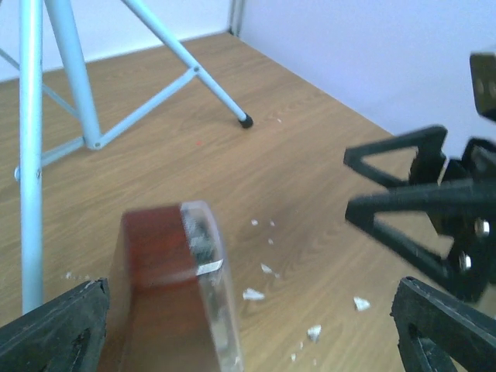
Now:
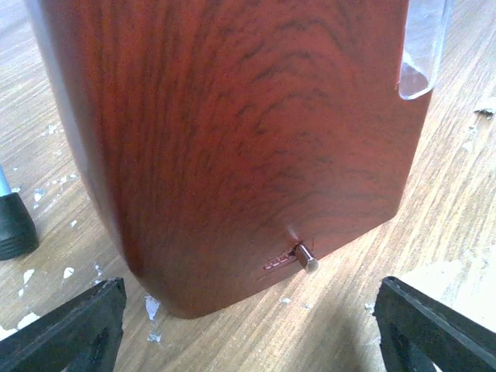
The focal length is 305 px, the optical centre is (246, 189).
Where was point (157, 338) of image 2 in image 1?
out of view
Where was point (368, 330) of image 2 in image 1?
out of view
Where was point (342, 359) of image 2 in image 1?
out of view
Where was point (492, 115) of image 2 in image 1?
[312, 340]
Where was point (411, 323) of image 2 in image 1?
on the gripper
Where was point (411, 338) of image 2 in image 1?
on the gripper
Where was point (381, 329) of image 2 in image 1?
on the gripper
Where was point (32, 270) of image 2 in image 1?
out of view
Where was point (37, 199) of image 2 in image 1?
hidden
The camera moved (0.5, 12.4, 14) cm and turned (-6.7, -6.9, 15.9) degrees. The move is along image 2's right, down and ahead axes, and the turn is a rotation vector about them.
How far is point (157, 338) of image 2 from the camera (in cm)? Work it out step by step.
Same point in image 1: out of view, so can't triangulate
Depth ≈ 11.1 cm
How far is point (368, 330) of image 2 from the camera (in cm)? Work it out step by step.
Same point in image 1: out of view, so can't triangulate
Depth ≈ 10.6 cm
